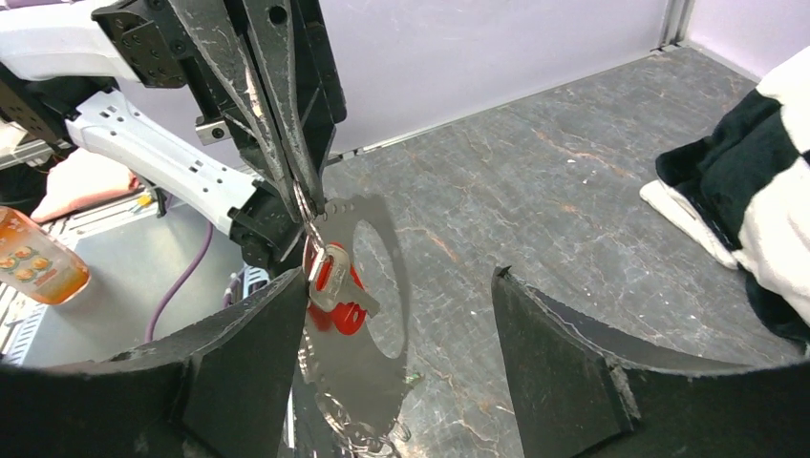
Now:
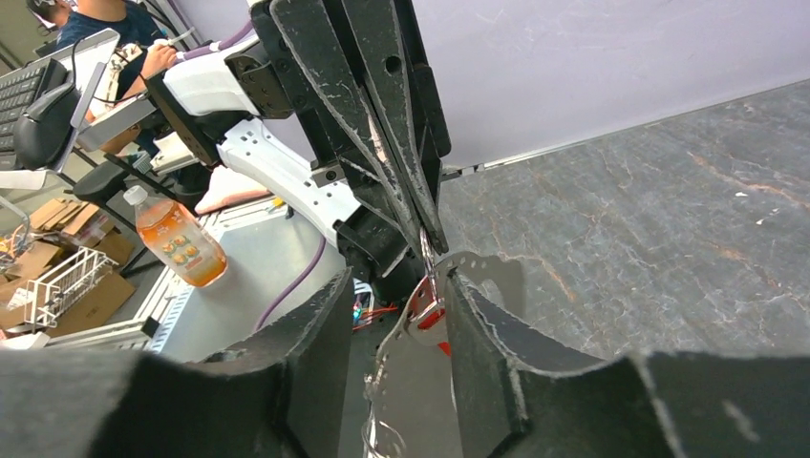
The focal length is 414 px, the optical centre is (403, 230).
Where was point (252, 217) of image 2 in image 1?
[113, 219]
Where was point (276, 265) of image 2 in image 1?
[153, 268]
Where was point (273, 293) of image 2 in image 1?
[155, 297]
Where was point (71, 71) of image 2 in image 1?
out of view
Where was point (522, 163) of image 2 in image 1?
[399, 145]
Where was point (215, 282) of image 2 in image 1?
[76, 296]
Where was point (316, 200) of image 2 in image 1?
[206, 187]
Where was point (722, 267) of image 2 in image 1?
[563, 219]
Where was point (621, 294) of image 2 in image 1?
[493, 250]
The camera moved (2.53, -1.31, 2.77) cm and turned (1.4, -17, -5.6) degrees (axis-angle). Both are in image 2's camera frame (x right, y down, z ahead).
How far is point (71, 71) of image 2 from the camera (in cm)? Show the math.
Match in image 1: out of view, so can't triangulate
Depth by eye ≈ 49.9 cm
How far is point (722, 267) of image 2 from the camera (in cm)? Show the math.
Match in image 1: (563, 219)
Lens distortion: small
Without the rotation = (563, 219) rotated by (-1.4, 17, 5.6) degrees = (728, 253)
Disparity in y = 253 - 267 = -14 px
Pixels from centre = 253 - 230 = 23 px
Depth = (focal length × move down - pixels from centre × move ahead) / disparity = (414 × (-1.31) - 23 × 2.77) / (-14) = (-542.34 - 63.71) / (-14) = -606.05 / (-14) = 43.3 cm
